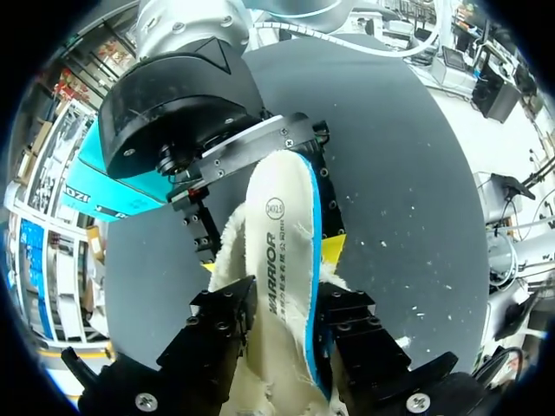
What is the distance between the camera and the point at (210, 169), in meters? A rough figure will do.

Roughly 0.10 meters

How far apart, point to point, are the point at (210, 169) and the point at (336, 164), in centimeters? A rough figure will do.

Roughly 12 centimeters

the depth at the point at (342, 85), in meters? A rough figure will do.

Roughly 0.20 meters

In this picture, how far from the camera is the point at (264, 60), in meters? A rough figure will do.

Roughly 0.28 meters

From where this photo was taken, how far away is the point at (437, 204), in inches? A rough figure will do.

Roughly 5 inches

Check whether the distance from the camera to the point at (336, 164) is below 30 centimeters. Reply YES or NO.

YES

